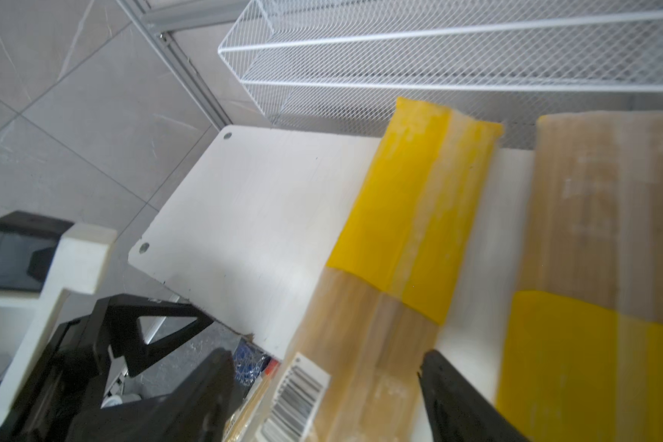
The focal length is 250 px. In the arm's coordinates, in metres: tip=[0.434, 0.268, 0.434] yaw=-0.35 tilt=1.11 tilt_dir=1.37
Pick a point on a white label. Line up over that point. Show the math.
White label: at (305, 381)
Where the gripper would land: (346, 372)
Gap right in the image ≈ -0.021 m
Gap up in the image ≈ -0.003 m
Image right, in the arm's axes = (cos(yaw), sin(yaw)) = (cos(-0.35), sin(-0.35)) = (0.939, -0.343)
Image up, in the arm's axes = (-sin(yaw), cos(yaw)) = (0.343, 0.939)
Move = gap right × image right + gap up × image up = -0.021 × (0.939, -0.343) + (-0.003) × (0.343, 0.939) = (-0.021, 0.004) m
New position = tip + move = (0.434, 0.268) + (-0.021, 0.004) = (0.413, 0.272) m
Distance to move = √((-0.021)² + 0.004²) = 0.021 m
Lined up already (within 0.02 m)? 0.021 ≥ 0.02, so no
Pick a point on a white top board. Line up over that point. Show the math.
White top board: at (242, 234)
Where the gripper would land: (346, 372)
Gap right in the image ≈ -0.103 m
Gap up in the image ≈ 0.113 m
Image right, in the arm's axes = (cos(yaw), sin(yaw)) = (cos(-0.35), sin(-0.35)) = (0.939, -0.343)
Image up, in the arm's axes = (-sin(yaw), cos(yaw)) = (0.343, 0.939)
Move = gap right × image right + gap up × image up = -0.103 × (0.939, -0.343) + 0.113 × (0.343, 0.939) = (-0.058, 0.141) m
New position = tip + move = (0.434, 0.268) + (-0.058, 0.141) = (0.376, 0.409) m
Distance to move = √((-0.058)² + 0.141²) = 0.152 m
Lined up already (within 0.02 m)? 0.152 ≥ 0.02, so no
